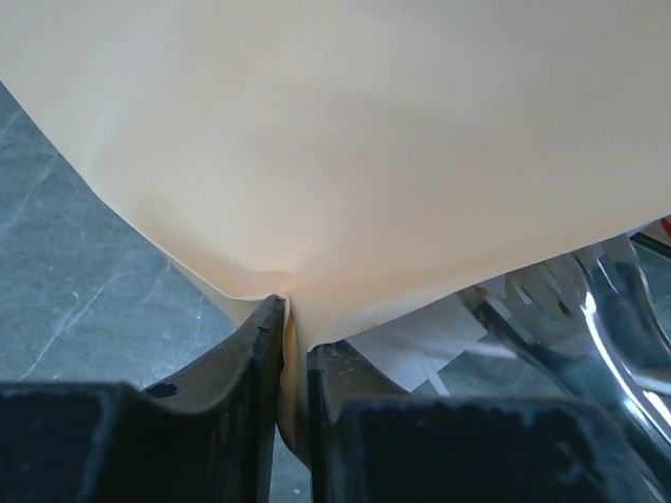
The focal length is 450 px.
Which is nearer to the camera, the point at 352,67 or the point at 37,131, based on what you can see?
the point at 352,67

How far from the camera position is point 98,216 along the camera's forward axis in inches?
10.54

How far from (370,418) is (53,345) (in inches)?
11.85

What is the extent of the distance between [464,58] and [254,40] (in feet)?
0.323

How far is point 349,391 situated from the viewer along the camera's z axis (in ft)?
0.242

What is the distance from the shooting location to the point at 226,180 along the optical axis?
0.208m

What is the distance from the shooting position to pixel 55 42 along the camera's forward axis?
9.10 inches

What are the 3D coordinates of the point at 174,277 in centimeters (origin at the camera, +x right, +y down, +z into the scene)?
(-9.8, 1.6, 27.1)

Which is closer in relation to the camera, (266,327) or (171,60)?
(266,327)

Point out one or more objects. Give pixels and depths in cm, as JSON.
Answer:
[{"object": "paper bag", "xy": [393, 136], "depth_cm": 20.4}]

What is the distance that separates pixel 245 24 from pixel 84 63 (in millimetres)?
90

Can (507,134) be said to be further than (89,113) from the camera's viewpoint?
No

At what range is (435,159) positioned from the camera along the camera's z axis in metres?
0.202

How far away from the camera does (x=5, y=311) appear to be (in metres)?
0.269

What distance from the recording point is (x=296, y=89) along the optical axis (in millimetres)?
211

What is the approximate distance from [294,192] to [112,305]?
0.491 feet

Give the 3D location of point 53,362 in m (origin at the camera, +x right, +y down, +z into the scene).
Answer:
(-0.176, 0.069, 0.271)

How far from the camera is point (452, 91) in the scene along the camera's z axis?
0.204 metres
